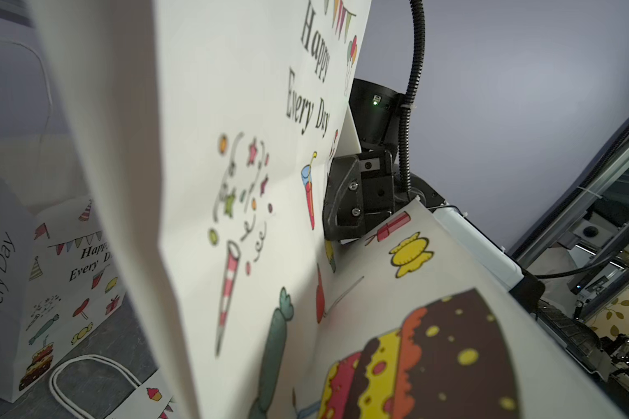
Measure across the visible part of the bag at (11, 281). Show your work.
Real size ≈ 30.7 cm
Edge pixels: (1, 139), (20, 395)
Size in the image = √((20 − 1)² + (395 − 139)²) = 257 px
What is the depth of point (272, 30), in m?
0.065
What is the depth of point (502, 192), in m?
0.638
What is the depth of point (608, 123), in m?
0.564
